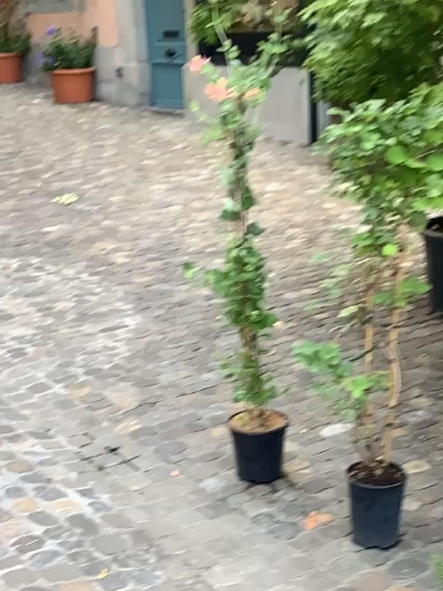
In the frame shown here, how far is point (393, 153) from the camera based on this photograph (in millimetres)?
2897

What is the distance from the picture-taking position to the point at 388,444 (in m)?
3.83

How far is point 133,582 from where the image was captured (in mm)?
2939

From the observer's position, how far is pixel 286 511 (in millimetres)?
3370

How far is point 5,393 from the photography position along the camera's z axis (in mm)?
4379

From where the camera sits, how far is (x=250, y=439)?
343 centimetres

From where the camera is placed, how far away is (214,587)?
9.58 feet
